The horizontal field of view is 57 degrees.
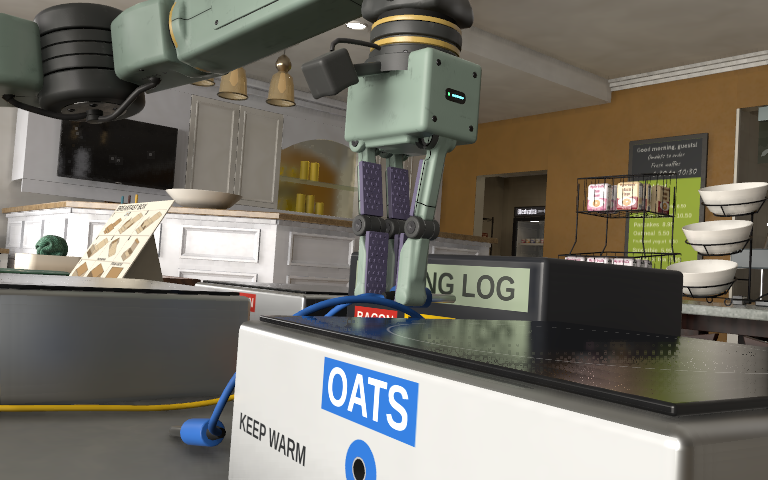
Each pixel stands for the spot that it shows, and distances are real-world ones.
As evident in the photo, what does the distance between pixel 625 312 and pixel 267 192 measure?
20.350 ft

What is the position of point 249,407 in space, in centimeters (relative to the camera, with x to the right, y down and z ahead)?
(-6.1, 7.6, 32.1)

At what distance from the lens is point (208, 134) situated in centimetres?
623.0

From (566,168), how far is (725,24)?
212.1 cm

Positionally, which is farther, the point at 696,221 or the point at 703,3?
the point at 696,221

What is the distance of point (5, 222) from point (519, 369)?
6.10 metres

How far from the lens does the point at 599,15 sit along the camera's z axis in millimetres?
4941

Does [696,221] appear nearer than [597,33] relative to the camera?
No

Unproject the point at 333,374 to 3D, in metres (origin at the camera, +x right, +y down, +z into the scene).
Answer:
(-0.018, 0.049, 0.260)

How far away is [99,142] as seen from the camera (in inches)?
219.03

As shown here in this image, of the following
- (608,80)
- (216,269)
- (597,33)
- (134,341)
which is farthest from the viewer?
(608,80)

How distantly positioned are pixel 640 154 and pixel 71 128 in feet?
15.39

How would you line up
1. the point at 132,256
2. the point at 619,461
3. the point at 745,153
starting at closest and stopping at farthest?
1. the point at 619,461
2. the point at 132,256
3. the point at 745,153

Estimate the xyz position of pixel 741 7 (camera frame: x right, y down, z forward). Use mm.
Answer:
(2339, -1521, 4647)

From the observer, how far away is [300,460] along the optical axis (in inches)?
10.88

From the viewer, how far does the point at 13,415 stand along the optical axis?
0.46 m

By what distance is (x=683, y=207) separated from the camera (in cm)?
586.0

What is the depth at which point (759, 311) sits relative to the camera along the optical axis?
8.068 ft

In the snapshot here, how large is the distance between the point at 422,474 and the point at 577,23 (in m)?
5.35

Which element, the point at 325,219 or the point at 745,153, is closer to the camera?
the point at 325,219

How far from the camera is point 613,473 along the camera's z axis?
155mm

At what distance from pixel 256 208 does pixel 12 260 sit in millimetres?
2068

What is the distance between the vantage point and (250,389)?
1.056 feet
